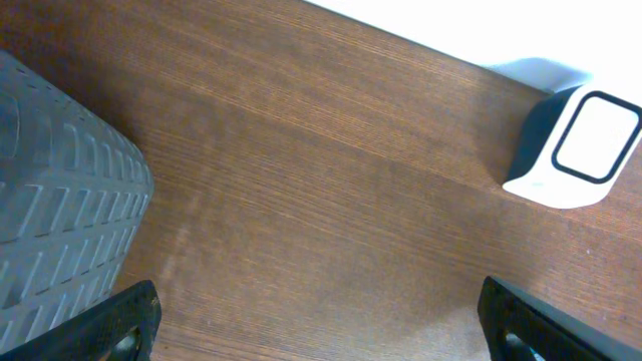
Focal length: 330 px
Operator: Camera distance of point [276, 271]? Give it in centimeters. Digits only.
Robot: 36.3
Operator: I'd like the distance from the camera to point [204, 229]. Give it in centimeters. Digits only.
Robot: 35.8
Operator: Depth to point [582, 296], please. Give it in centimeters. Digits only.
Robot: 40.2
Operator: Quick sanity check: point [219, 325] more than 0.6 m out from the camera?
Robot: no
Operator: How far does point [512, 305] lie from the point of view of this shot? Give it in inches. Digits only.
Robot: 3.1
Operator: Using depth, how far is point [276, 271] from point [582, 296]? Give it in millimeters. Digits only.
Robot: 380
